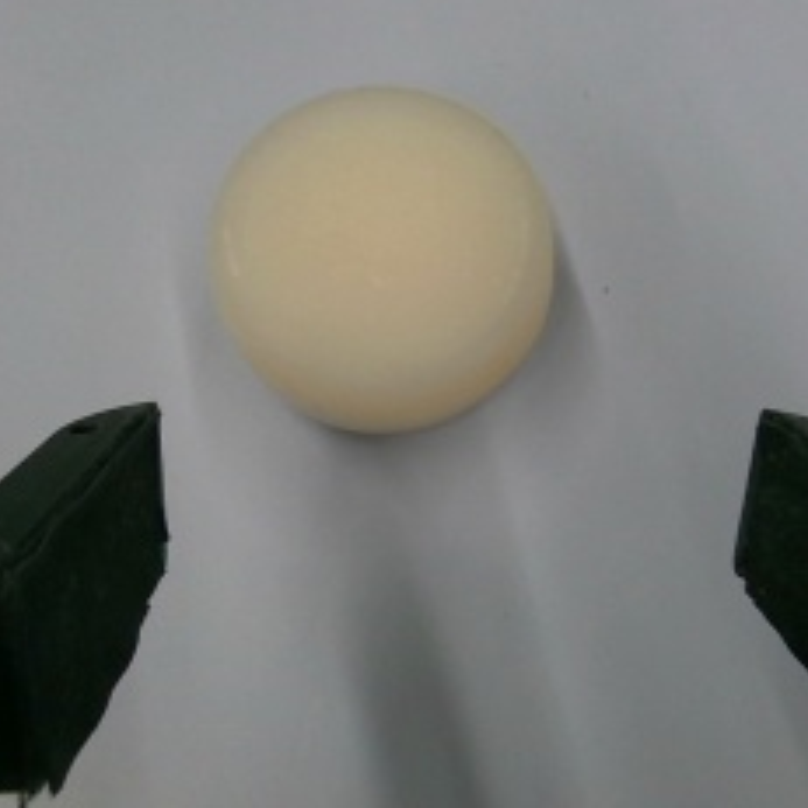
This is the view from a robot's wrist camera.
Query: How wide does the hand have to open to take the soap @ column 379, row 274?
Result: Looks like 2.5 inches.
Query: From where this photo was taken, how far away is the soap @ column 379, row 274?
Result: Approximately 5.2 inches.
